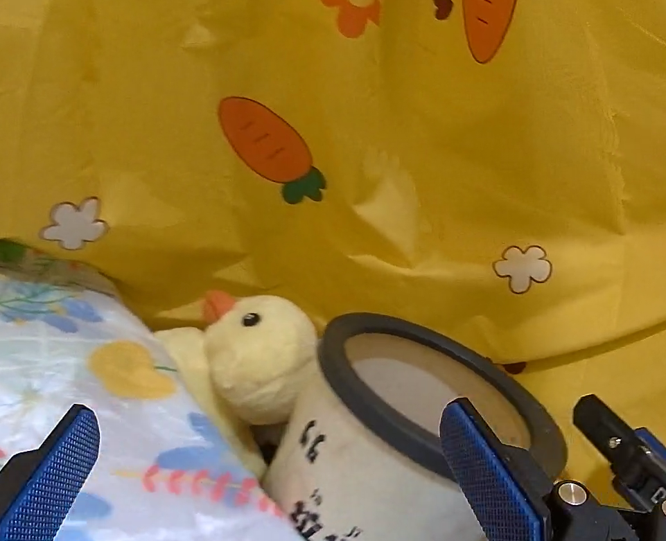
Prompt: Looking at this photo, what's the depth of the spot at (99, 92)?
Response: The spot at (99, 92) sits about 0.305 m away.

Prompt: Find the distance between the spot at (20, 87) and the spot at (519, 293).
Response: About 0.505 m apart.

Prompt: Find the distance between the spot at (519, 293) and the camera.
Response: The depth is 0.430 m.

